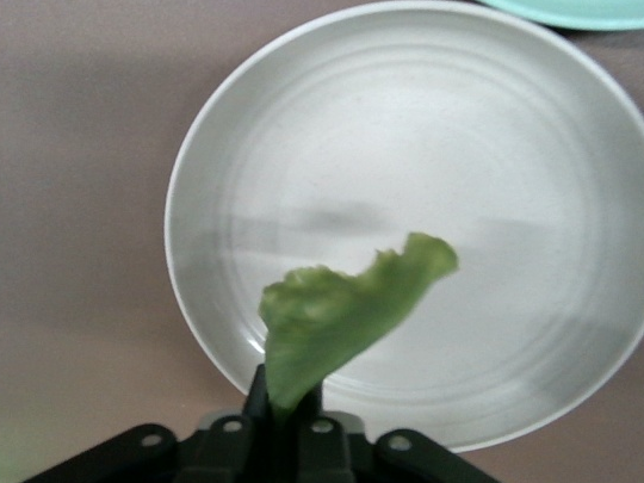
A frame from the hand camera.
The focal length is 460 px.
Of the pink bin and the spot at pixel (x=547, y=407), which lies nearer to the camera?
not visible
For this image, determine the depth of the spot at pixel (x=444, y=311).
0.209 m
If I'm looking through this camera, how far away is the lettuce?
0.138 m
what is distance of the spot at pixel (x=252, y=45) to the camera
0.184 m
